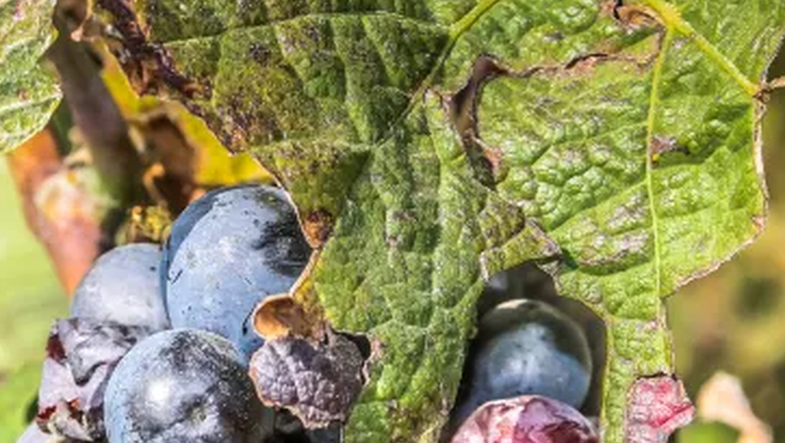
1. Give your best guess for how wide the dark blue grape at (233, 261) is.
about 14 mm
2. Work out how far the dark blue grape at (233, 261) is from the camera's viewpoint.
about 184 mm
